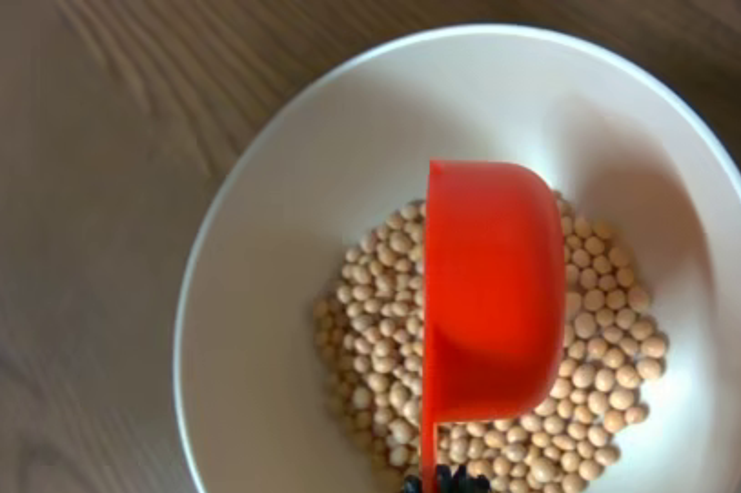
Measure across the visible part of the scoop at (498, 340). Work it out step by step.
Physical size ≈ 2.8 cm
Edge pixels: (424, 339), (561, 341)
Size in the image = √((561 − 424)² + (341 − 339)²) = 137 px
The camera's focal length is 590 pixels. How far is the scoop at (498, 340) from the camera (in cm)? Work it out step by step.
Depth = focal length × physical size ÷ size in the image = 590 × 2.8 ÷ 137 = 12.1 cm
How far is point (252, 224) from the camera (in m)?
0.20
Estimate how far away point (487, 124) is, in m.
0.19
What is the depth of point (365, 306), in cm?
22.3
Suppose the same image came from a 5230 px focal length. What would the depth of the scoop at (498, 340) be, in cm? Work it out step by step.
Depth = focal length × physical size ÷ size in the image = 5230 × 2.8 ÷ 137 = 106.9 cm
